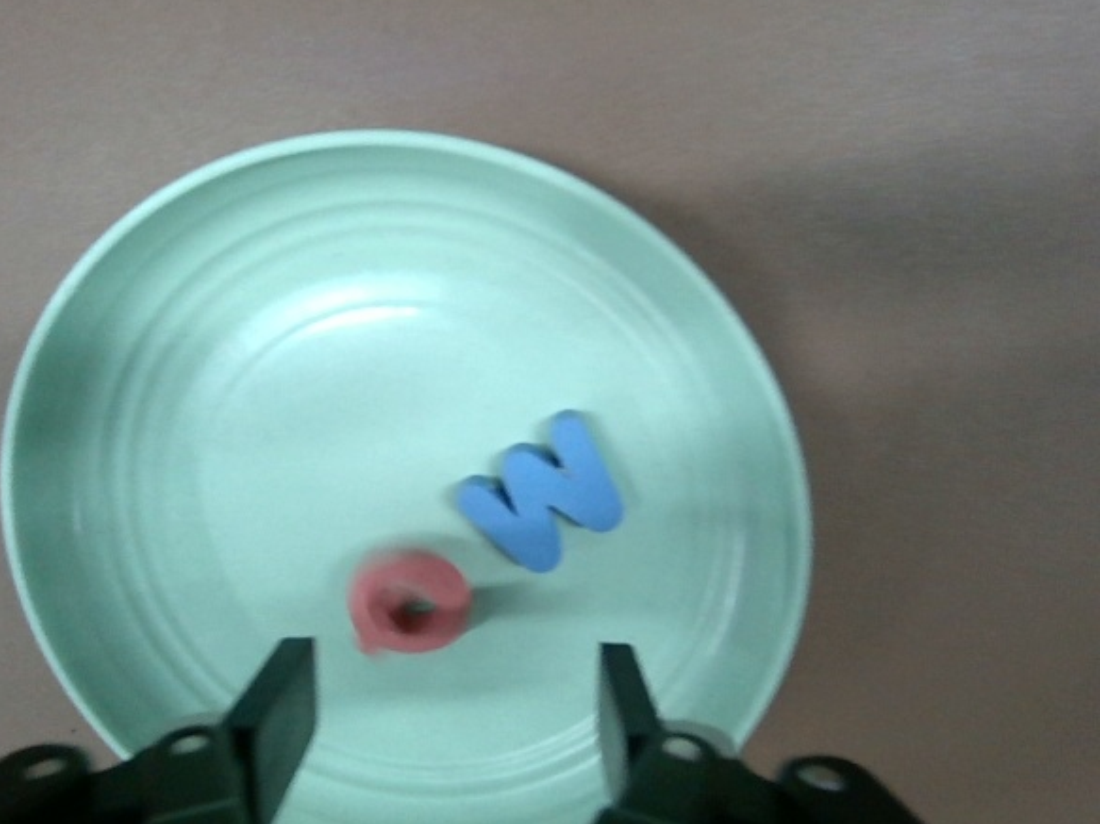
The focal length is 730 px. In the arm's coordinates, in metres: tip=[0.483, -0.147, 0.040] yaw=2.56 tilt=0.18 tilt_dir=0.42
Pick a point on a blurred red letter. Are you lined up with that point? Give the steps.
Blurred red letter: at (412, 606)
Spot straight below the gripper: (479, 607)
Error right in the image: about -0.018 m
Error up in the image: about 0.002 m
Image right, in the arm's axes = (cos(yaw), sin(yaw)) = (cos(2.56), sin(2.56)) = (-0.836, 0.549)
Image up, in the arm's axes = (-sin(yaw), cos(yaw)) = (-0.549, -0.836)
Move = error right * image right + error up * image up = -0.018 * (-0.836, 0.549) + 0.002 * (-0.549, -0.836) = (0.014, -0.012) m
New position = tip + move = (0.483, -0.147) + (0.014, -0.012) = (0.497, -0.159) m
Length of the move = sqrt(0.014^2 + (-0.012)^2) = 0.018 m
Lined up (within 0.02 m)? 0.018 < 0.02, so yes
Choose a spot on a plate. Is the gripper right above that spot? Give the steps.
Plate: at (176, 376)
Spot straight below the gripper: (479, 607)
Error right in the image: about -0.079 m
Error up in the image: about 0.066 m
Image right, in the arm's axes = (cos(yaw), sin(yaw)) = (cos(2.56), sin(2.56)) = (-0.836, 0.549)
Image up, in the arm's axes = (-sin(yaw), cos(yaw)) = (-0.549, -0.836)
Move = error right * image right + error up * image up = -0.079 * (-0.836, 0.549) + 0.066 * (-0.549, -0.836) = (0.030, -0.099) m
New position = tip + move = (0.483, -0.147) + (0.030, -0.099) = (0.513, -0.246) m
Length of the move = sqrt(0.030^2 + (-0.099)^2) = 0.103 m
Lined up (within 0.02 m)? 0.103 >= 0.02, so no
